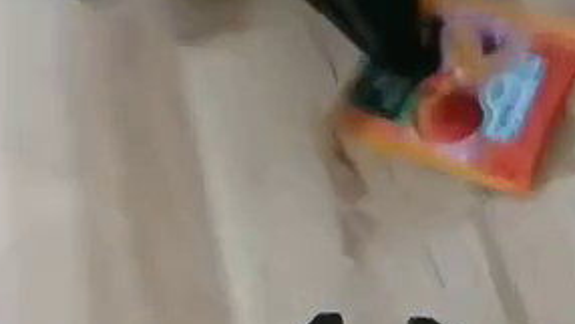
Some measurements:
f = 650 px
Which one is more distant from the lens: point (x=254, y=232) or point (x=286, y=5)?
Point (x=286, y=5), I'd say.
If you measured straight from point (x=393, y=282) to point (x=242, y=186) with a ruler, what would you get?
approx 6.7 cm
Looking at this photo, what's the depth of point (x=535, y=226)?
Roughly 20.5 cm from the viewpoint.
